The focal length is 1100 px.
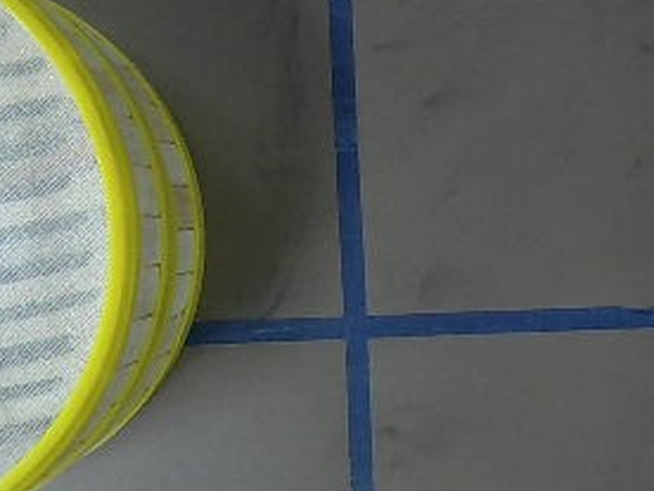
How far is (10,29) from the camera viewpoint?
0.398m

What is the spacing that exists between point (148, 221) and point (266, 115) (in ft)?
0.365

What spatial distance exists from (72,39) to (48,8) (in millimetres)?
23

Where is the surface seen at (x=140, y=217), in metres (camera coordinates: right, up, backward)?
(-0.062, 0.009, -0.376)

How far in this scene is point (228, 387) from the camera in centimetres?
48.6

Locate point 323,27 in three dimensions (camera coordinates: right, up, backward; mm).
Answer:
(-1, 92, -473)

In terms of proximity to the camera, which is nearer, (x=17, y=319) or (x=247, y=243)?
(x=17, y=319)

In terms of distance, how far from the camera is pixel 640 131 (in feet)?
1.506

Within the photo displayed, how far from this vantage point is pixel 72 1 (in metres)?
0.484

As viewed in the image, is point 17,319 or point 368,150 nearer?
point 17,319

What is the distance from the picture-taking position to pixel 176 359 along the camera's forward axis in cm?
48.5

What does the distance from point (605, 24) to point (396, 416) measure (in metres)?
0.191

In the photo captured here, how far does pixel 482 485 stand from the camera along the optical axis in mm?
475

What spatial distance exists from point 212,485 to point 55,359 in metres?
0.118

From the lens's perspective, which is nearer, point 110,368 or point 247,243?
point 110,368

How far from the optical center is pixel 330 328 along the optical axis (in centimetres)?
47.9

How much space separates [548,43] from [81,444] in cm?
24.7

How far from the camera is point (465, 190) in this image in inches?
18.48

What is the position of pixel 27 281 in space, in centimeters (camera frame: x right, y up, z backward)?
(-10.5, -1.3, -40.2)

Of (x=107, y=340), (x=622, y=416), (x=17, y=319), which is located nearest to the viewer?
(x=107, y=340)

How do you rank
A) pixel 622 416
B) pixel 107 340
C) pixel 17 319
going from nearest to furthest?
pixel 107 340, pixel 17 319, pixel 622 416

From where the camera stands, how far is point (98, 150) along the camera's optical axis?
0.359m

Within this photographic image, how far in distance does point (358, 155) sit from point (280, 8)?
0.229 feet
